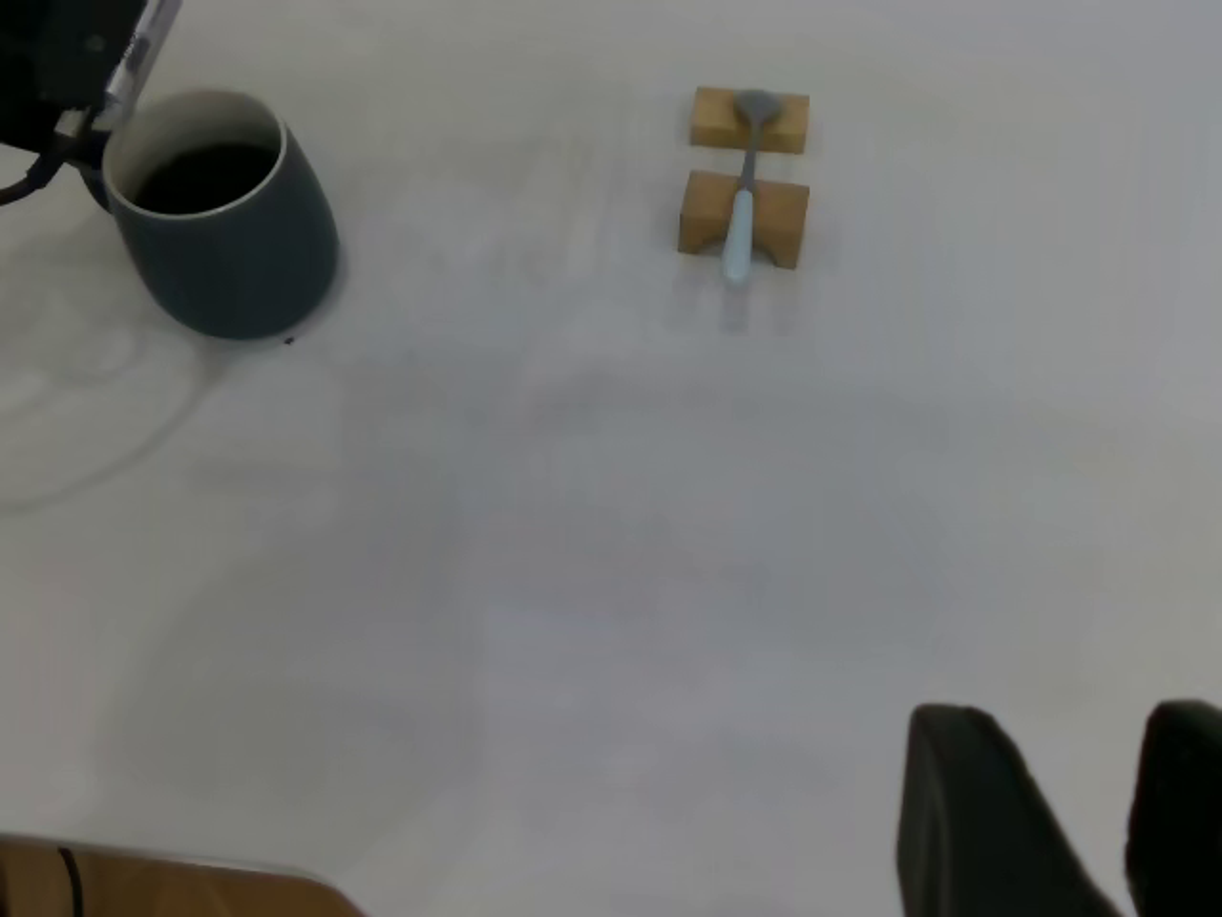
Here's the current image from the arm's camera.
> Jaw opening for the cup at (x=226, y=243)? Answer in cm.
8.6 centimeters
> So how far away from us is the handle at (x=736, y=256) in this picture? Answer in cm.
54.3 centimeters
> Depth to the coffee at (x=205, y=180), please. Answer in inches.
21.3 inches
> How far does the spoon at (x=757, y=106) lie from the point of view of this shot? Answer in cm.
60.5 centimeters
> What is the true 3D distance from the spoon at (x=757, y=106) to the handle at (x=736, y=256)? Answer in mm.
110 millimeters
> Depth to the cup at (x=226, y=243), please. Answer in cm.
50.0 centimeters
